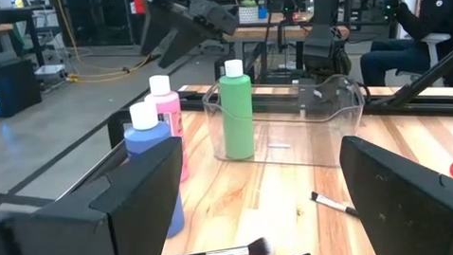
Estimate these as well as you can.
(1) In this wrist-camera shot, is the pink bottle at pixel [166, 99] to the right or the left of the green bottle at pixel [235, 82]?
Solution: left
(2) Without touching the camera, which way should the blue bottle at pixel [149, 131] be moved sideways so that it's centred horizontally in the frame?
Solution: right
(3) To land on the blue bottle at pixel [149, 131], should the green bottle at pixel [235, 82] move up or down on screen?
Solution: down
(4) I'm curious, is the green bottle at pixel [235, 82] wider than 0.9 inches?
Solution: Yes.
